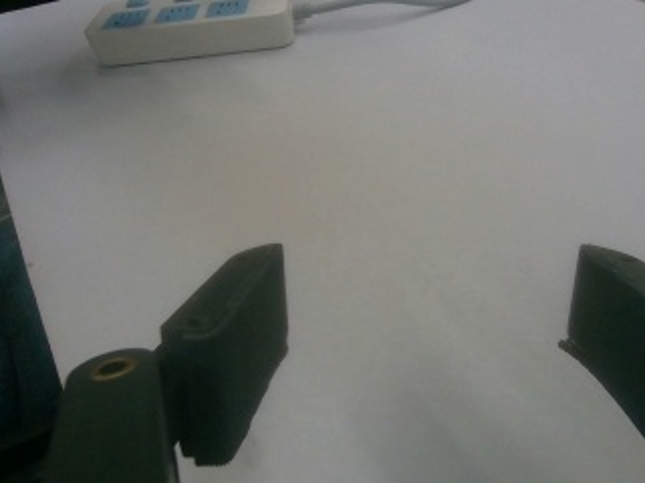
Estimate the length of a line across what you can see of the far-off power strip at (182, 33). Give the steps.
Physical size ≈ 16.3 cm
Endpoints: (85, 33), (293, 33)
Apparent size = 293 - 85 = 208 px
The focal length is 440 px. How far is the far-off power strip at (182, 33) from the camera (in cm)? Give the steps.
Distance from the camera = focal length * physical size / apparent size = 440 * 16.3 / 208 = 34.5 cm
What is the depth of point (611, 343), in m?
0.093
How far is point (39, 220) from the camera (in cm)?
24.8
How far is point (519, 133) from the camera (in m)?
0.276
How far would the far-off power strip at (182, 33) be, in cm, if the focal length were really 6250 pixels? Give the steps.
Distance from the camera = focal length * physical size / apparent size = 6250 * 16.3 / 208 = 489.8 cm
